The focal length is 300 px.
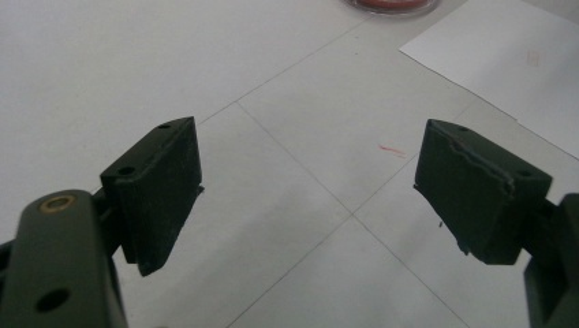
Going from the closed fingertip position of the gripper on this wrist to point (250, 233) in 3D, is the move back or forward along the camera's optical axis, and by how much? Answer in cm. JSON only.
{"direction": "forward", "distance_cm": 2.4}

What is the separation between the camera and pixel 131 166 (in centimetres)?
7.1

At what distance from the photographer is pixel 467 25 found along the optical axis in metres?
0.20

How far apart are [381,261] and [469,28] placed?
0.17 m

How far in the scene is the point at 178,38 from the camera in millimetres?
203

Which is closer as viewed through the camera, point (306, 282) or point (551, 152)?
point (306, 282)

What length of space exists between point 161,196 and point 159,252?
1.4 cm

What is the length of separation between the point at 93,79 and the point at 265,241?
0.15 meters

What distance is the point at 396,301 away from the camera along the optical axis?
116mm

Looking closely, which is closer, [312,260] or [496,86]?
[312,260]

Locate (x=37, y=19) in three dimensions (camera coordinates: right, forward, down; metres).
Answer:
(-0.186, 0.217, -0.106)

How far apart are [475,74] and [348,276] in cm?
14.5

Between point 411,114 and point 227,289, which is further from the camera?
point 411,114

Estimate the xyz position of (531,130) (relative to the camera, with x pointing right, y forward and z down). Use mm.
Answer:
(128, 156, -18)

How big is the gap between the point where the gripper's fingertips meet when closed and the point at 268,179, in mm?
43

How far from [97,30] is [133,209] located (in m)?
0.20

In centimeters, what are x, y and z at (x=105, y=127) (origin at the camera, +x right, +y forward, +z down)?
(-10.3, 16.4, -2.0)

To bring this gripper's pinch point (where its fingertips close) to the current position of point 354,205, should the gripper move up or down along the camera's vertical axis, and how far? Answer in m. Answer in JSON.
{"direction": "down", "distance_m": 0.024}

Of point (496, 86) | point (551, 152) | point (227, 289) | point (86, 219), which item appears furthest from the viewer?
point (496, 86)

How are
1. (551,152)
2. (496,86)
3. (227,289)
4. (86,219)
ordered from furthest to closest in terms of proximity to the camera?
(496,86)
(551,152)
(227,289)
(86,219)

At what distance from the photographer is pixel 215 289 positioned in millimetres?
120

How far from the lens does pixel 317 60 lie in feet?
0.62

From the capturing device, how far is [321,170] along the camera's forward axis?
14.8cm

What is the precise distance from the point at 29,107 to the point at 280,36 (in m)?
0.16

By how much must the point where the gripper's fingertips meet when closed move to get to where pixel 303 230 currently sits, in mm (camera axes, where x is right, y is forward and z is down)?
(2, 24, 34)

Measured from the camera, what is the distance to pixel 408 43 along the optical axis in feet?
0.64

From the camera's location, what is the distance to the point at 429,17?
8.18 inches
